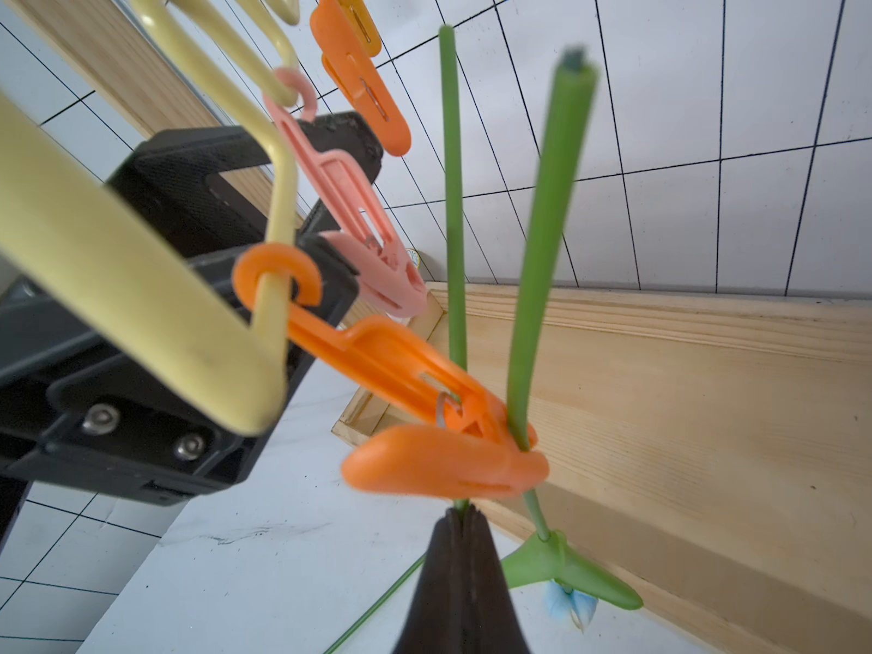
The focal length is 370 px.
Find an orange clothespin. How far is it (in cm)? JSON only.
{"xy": [386, 119], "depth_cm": 12.4}
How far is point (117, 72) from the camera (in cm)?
25.2
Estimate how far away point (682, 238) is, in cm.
37.8
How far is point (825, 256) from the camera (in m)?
0.323
